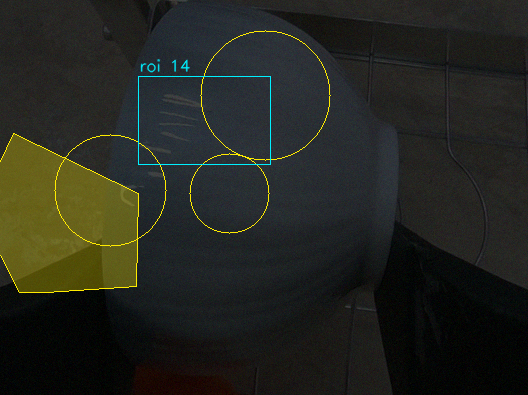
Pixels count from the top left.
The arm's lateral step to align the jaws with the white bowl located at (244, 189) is 0.003 m left.
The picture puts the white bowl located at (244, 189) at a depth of 0.093 m.
